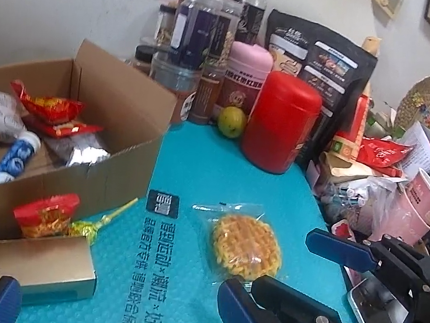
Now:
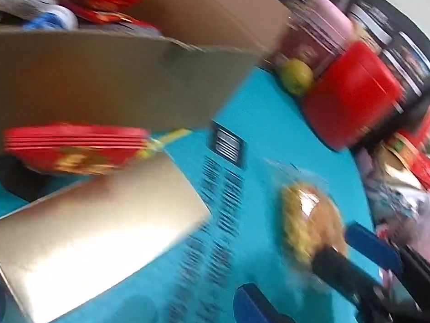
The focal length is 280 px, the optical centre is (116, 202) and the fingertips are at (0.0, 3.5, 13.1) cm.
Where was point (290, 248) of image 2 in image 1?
[219, 266]
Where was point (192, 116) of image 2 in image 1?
[131, 192]
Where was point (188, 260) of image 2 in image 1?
[132, 287]
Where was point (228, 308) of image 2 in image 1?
[169, 315]
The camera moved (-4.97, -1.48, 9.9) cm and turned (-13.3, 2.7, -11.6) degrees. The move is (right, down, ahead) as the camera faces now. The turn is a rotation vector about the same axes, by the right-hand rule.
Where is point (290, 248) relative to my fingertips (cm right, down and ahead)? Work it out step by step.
Same point in image 1: (219, 266)
Lens distortion: too large to triangulate
Depth ≈ 18.1 cm
Right of the camera ≈ 13.2 cm
Down from the camera ≈ 3.6 cm
Offset = (right, down, depth) - fingertips = (13.2, 3.6, 18.1) - (0.0, 3.5, 13.1) = (13.2, 0.1, 5.0) cm
Is that point where the fingertips would close? no
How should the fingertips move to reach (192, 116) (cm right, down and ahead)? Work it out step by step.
Same point in image 1: (131, 192)
Lens distortion: too large to triangulate
Depth ≈ 19.6 cm
Right of the camera ≈ 5.7 cm
Down from the camera ≈ -6.4 cm
Offset = (right, down, depth) - fingertips = (5.7, -6.4, 19.6) - (0.0, 3.5, 13.1) = (5.7, -9.9, 6.5) cm
Is that point where the fingertips would close? no
